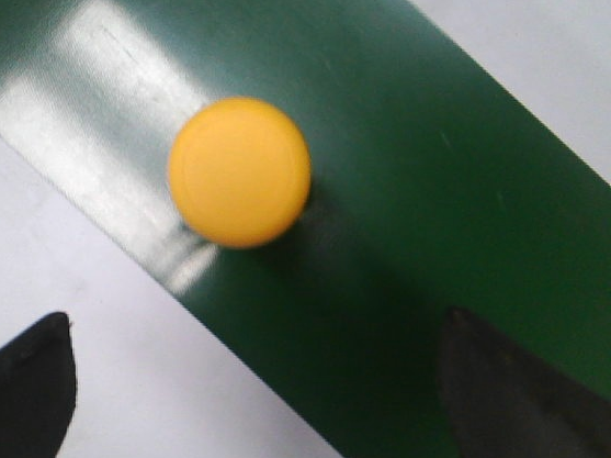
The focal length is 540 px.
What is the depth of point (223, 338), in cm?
21.5
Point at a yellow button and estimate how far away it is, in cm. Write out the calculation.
Location: (239, 168)
Edges: (239, 98), (239, 247)
Apparent size = 247 - 98 = 149 px
Physical size ~ 3.2 cm
Distance = focal length * physical size / apparent size = 540 * 3.2 / 149 = 11.6 cm
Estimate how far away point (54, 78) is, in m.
0.216
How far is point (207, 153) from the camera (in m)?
0.114
